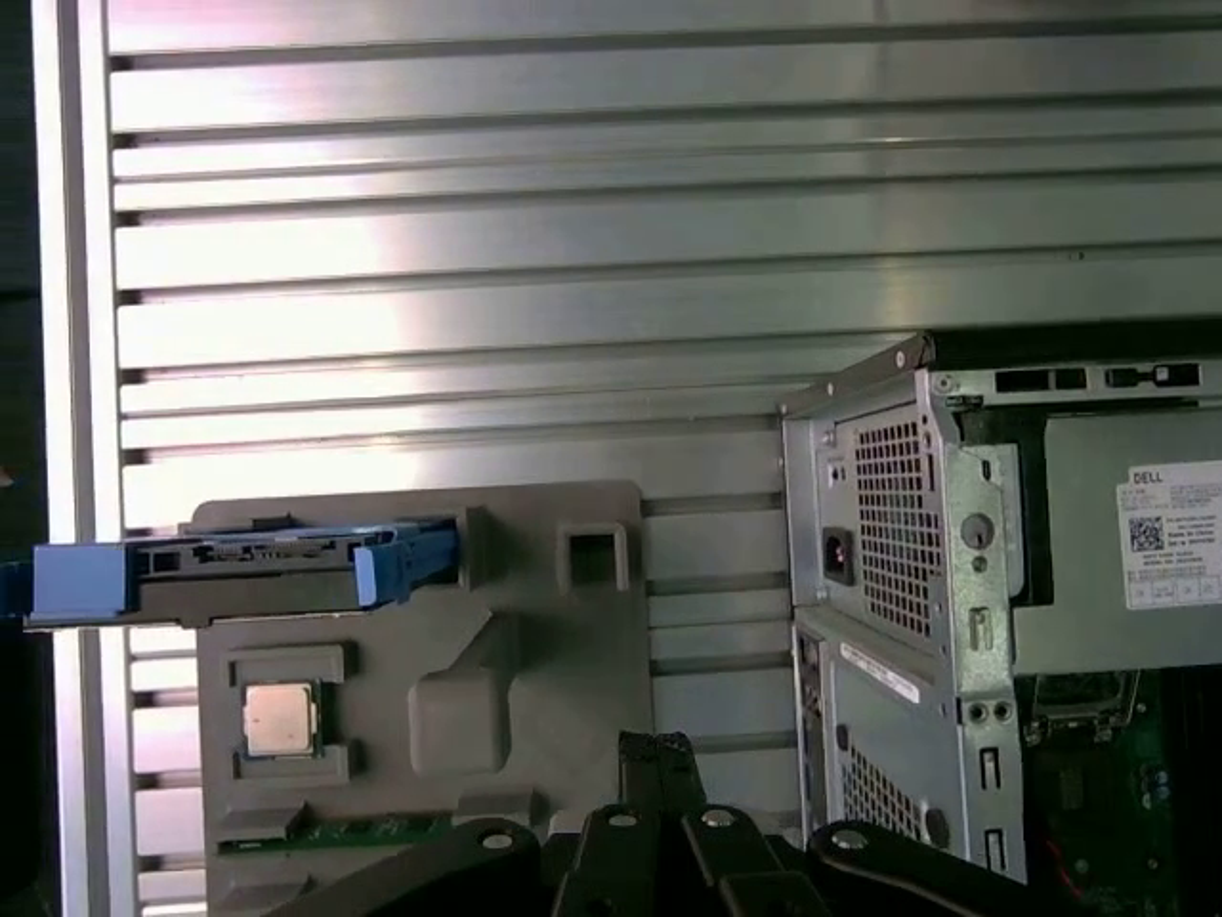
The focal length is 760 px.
The width across the processor chip at (277, 711) works out to 3.4 cm.
The distance from the camera to the processor chip at (277, 711) is 34.7 cm.
